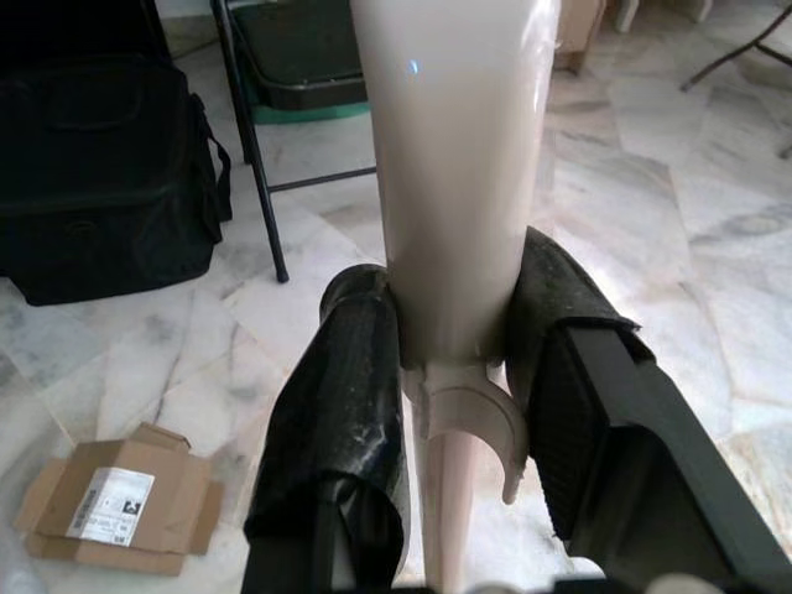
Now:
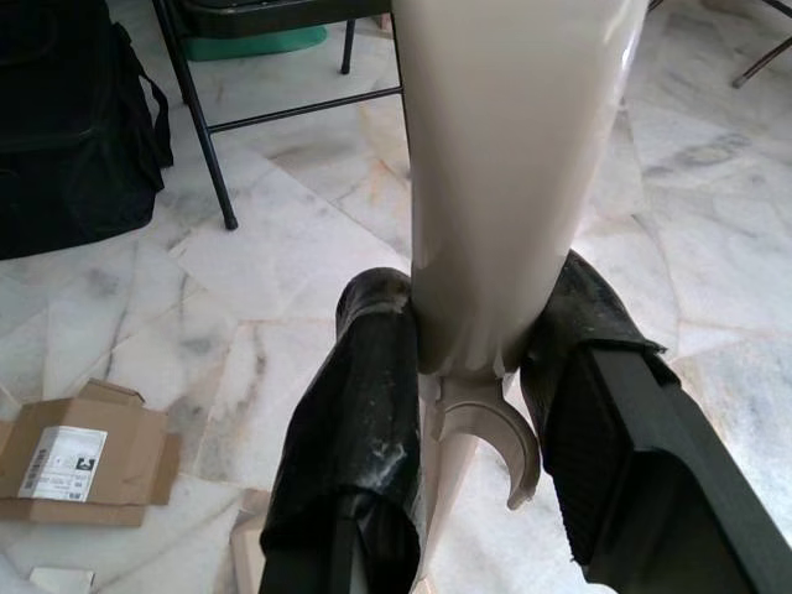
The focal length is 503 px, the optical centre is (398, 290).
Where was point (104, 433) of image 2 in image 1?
[151, 477]
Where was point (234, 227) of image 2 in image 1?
[285, 280]
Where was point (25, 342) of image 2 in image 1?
[84, 382]
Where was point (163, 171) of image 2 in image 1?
[222, 224]
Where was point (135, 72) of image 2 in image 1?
[205, 135]
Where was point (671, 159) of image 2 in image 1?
[718, 227]
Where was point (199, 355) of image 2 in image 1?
[245, 403]
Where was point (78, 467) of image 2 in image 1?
[125, 510]
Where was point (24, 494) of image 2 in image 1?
[72, 534]
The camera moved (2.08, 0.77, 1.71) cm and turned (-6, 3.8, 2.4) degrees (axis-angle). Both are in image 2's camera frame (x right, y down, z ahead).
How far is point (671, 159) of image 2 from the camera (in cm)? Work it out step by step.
Match in image 1: (718, 227)
Lens distortion: small
With the camera's turn undone = (718, 227) rotated by (6, -3.8, -2.4) degrees = (675, 164)
Disparity in y = 164 − 159 = 5 px, too small to triangulate
Depth ≈ 120.3 cm
